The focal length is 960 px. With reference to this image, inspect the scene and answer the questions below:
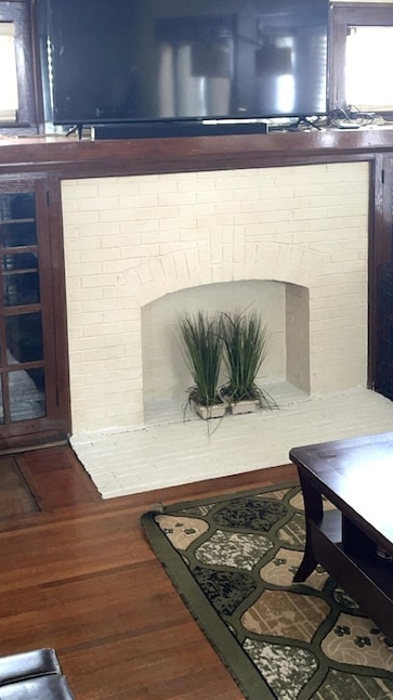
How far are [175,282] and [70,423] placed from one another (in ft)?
2.73

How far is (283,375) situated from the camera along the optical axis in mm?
5311

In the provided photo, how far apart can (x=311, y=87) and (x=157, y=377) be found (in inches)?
66.4

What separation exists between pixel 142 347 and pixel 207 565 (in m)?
1.67

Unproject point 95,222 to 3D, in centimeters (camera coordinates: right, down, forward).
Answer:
(-47, -59, 444)

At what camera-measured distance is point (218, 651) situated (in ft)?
9.71

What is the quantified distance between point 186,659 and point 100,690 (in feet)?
0.90

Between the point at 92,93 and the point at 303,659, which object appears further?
the point at 92,93

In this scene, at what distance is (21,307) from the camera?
173 inches

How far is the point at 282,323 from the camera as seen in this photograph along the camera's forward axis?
5.23 meters

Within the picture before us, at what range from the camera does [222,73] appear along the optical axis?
4.55 metres

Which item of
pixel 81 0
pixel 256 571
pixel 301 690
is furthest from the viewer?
pixel 81 0

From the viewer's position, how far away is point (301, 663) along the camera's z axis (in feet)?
9.47

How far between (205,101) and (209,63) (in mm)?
181

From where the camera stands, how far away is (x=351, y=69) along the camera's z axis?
5.13 metres

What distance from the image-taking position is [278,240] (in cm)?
482

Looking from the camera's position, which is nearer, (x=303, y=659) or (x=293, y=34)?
(x=303, y=659)

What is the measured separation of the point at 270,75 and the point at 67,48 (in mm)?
1031

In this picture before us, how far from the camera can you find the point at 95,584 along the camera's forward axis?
3.37 meters

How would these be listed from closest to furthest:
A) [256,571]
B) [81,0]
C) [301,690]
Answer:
1. [301,690]
2. [256,571]
3. [81,0]

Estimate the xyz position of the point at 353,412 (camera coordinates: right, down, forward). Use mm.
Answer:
(787, 310, 4819)

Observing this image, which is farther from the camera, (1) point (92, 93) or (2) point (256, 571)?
(1) point (92, 93)

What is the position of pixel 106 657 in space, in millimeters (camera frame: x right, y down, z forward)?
(-263, 905, 2962)
